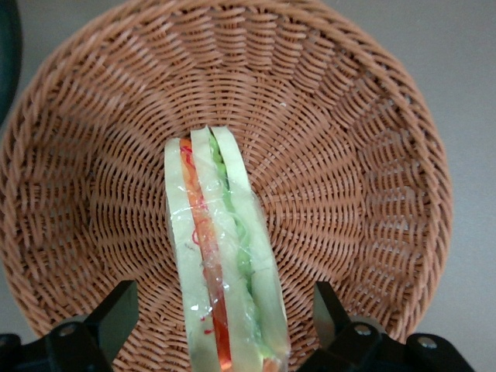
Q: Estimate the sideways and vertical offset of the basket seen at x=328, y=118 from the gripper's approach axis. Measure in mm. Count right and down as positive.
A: (71, -95)
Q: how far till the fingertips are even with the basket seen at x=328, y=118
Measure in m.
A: 0.078
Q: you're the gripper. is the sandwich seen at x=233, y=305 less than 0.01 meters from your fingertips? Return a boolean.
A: False
